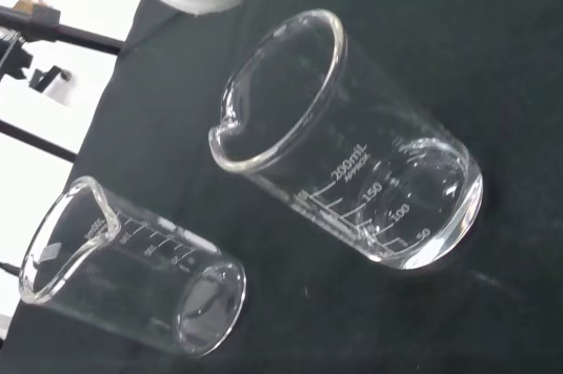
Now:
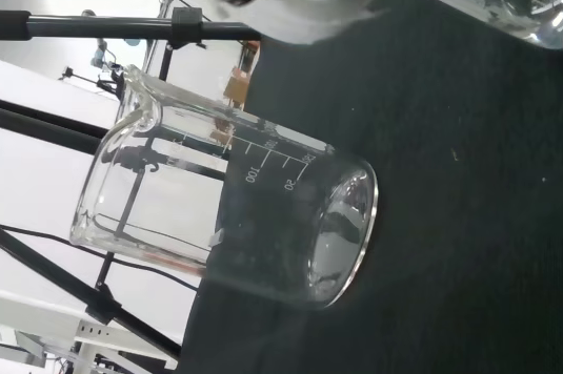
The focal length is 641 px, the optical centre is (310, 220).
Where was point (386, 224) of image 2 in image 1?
[250, 315]
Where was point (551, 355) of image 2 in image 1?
out of view
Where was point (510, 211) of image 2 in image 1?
[335, 345]
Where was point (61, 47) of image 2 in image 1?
out of view
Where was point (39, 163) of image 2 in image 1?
out of view
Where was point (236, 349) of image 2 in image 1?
[90, 361]
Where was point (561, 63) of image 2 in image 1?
[374, 270]
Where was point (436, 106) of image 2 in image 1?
[295, 248]
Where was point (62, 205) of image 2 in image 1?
out of view
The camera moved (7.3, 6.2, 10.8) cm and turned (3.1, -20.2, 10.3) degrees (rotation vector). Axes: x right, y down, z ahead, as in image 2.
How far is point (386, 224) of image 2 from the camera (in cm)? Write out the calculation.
Match in image 1: (250, 315)
Lens distortion: small
Corrected for the turn = (250, 315) rotated by (-3.1, 20.2, -10.3) degrees = (502, 344)
Shift in y = 344 - 224 = 120 px
Pixels from centre = 344 - 220 = 124 px
Depth = (focal length · move down - pixels from centre · move ahead) / shift = (641 · 6.2 - 124 · 10.8) / 120 = (3974.2 - 1339.2) / 120 = 2635 / 120 = 22.0 cm
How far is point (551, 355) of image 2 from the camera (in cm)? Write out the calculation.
Match in image 1: out of view, so can't triangulate
Depth by eye ≈ 13.0 cm
